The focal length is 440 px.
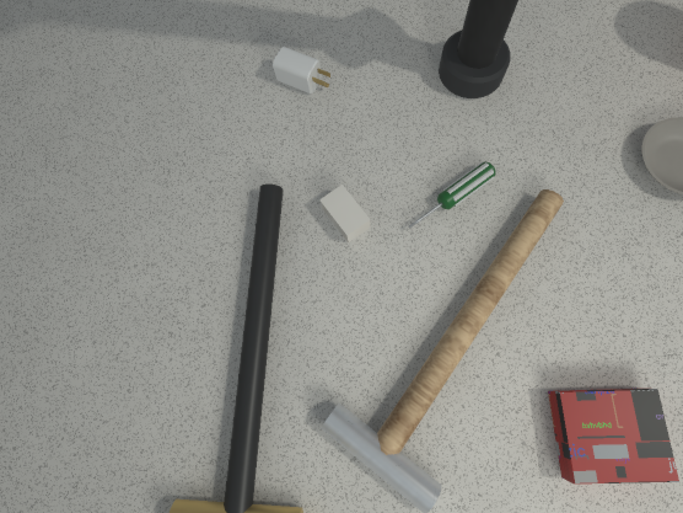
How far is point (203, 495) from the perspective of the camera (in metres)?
0.401

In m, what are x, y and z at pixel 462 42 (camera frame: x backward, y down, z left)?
(-0.447, -0.224, -0.126)

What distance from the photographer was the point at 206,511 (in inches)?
14.79

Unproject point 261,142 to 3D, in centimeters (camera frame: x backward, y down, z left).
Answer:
(-49.5, -13.1, 9.2)

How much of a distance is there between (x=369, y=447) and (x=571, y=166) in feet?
1.156

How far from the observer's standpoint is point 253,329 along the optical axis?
412mm

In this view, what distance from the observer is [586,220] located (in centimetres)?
44.6

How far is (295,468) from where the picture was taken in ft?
1.318

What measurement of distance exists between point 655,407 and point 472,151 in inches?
11.46

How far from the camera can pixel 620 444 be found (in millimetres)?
366

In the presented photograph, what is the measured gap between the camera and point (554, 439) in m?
0.394

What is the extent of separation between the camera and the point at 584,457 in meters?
0.366

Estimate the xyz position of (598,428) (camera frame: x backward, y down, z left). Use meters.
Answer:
(-0.371, 0.144, -0.217)

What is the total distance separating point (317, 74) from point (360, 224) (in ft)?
0.630

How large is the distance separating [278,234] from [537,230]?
256mm

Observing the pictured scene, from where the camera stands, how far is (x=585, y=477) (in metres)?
0.362

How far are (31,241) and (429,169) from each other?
0.441 metres
